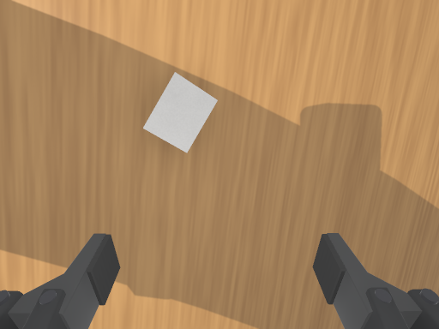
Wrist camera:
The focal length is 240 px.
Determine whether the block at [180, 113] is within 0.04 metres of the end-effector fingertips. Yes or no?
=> no
